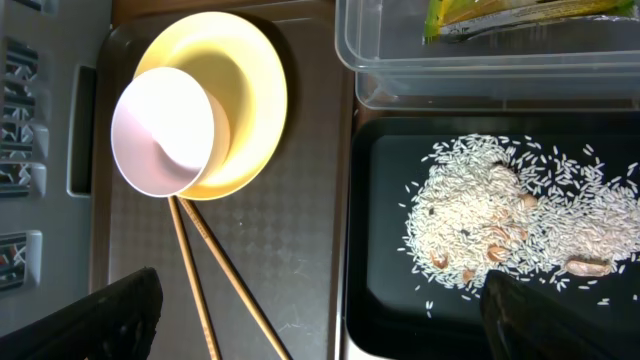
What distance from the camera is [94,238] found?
38.6 centimetres

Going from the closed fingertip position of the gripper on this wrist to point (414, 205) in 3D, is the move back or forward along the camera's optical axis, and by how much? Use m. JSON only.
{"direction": "forward", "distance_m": 0.184}

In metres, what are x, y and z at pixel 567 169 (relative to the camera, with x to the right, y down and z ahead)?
(0.191, -0.007, 0.245)

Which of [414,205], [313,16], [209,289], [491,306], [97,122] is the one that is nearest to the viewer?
[491,306]

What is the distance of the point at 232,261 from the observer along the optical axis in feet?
1.091

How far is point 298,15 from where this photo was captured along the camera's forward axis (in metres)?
0.310

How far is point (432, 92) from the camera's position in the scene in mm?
268

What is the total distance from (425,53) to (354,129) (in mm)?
85

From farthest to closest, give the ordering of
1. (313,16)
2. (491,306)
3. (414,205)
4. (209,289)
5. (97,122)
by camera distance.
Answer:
(97,122) > (209,289) > (313,16) > (414,205) > (491,306)

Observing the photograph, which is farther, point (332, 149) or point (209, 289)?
point (209, 289)

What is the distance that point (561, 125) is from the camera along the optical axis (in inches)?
9.36

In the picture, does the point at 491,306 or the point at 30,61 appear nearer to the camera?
the point at 491,306

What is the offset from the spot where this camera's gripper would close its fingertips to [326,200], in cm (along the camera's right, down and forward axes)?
(0.9, -1.4, 20.7)

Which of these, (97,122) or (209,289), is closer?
(209,289)

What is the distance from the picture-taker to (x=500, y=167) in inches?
10.15

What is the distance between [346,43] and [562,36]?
0.558ft

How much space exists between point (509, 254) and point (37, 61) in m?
0.474

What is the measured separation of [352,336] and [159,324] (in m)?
0.233

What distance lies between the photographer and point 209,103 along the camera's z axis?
28.6cm

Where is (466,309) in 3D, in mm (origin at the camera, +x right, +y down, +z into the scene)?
(124, 109, 267)

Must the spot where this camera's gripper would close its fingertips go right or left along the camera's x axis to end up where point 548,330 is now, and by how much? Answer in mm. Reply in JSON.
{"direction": "right", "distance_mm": 49}

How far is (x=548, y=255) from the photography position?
0.248m

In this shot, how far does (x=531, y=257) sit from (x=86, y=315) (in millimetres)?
286

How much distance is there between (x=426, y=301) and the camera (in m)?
0.277

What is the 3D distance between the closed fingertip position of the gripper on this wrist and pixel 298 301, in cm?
23.2

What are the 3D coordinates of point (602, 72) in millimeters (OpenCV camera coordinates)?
(151, -56, 170)

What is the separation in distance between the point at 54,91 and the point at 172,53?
0.131 m
